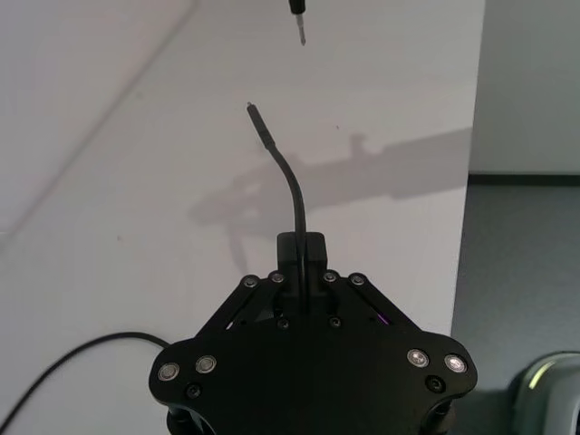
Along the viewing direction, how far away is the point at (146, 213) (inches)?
15.9

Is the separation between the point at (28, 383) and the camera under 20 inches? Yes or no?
Yes.

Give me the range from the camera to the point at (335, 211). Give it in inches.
13.0

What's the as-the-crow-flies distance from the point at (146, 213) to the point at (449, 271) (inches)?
12.5

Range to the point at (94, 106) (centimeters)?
55.8

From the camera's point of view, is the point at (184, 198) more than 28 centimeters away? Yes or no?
Yes.

